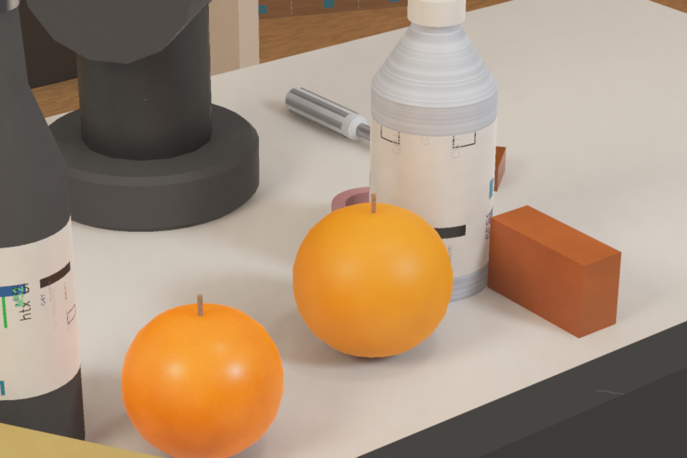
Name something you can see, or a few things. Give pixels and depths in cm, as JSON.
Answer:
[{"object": "screwdriver", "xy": [327, 114], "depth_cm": 117.5}, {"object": "block", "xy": [554, 270], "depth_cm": 93.0}]

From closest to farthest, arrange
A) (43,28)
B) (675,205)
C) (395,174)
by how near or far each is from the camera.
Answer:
(395,174) → (675,205) → (43,28)

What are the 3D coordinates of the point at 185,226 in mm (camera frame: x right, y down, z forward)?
(-92, -1, 1045)

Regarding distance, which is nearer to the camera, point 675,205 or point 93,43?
point 93,43

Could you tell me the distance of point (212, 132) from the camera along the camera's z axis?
108.9cm

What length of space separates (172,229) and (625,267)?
0.262 meters

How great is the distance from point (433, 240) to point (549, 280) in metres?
0.082

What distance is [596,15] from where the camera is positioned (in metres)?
1.401

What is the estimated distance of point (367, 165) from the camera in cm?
113.1

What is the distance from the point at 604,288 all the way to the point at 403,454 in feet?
1.494

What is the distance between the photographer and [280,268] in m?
1.000

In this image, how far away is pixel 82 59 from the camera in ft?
3.419

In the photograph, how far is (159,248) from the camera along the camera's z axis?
102.2 centimetres

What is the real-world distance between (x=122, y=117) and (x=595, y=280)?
0.299 meters

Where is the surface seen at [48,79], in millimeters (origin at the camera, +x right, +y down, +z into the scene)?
(-579, -292, 3495)

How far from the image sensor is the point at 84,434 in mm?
834

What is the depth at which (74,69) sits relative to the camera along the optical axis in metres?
3.523

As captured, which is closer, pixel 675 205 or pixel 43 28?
pixel 675 205
